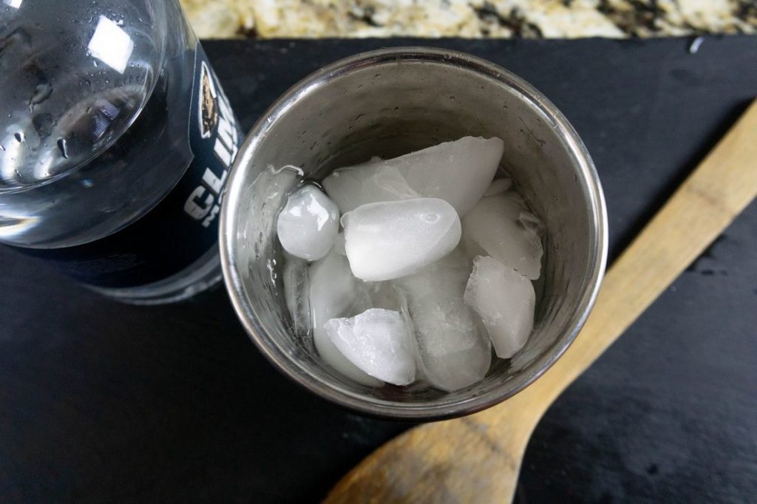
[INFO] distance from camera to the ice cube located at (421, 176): 20.4 cm.
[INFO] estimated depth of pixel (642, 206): 25.5 cm.
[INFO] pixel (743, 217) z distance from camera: 25.5 cm.
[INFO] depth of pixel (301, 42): 27.2 cm.
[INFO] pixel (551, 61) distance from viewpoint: 27.0 cm.
